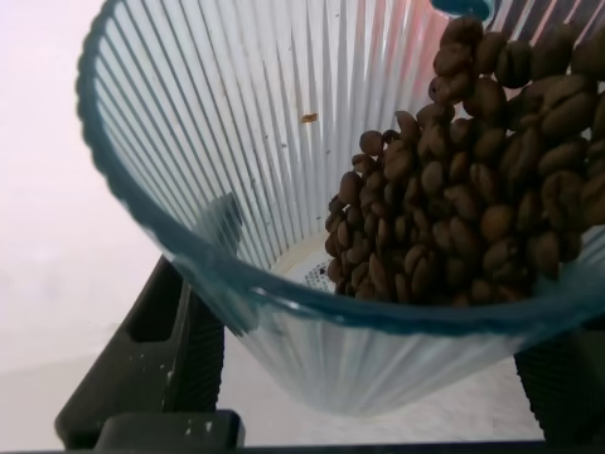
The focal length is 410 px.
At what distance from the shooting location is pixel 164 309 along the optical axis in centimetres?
8.7

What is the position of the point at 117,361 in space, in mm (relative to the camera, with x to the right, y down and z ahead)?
(-33, 24, 76)

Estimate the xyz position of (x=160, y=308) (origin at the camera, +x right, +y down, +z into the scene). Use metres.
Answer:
(-0.030, 0.017, 0.087)

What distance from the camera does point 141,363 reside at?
75 millimetres

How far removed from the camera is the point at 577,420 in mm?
74

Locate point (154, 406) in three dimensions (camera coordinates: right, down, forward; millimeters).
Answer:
(-24, 30, 68)

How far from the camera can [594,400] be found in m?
0.069

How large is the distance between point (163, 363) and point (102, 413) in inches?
0.46

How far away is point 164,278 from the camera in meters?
0.093

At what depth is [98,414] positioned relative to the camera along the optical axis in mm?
68

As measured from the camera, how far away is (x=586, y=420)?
0.234 feet

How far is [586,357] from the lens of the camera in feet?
0.236

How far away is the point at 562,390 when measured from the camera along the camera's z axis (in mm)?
78
